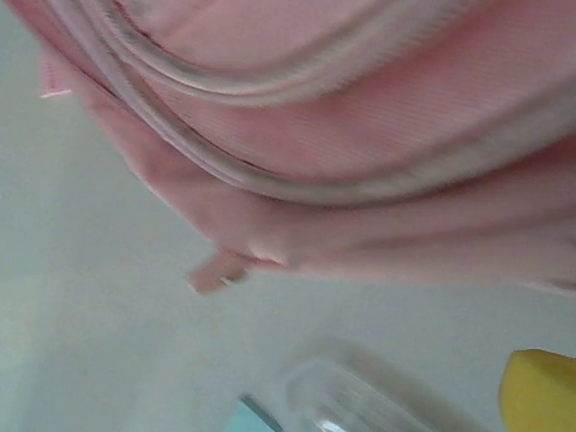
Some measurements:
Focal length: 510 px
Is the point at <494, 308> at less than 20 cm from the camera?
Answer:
yep
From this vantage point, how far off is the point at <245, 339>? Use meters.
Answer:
roughly 0.215 m
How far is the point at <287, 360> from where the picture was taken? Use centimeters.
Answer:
roughly 20.5 cm
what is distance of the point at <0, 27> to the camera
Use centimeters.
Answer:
roughly 29.4 cm
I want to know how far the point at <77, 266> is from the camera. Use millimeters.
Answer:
roughly 272 mm
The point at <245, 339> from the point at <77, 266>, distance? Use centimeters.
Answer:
roughly 11.6 cm
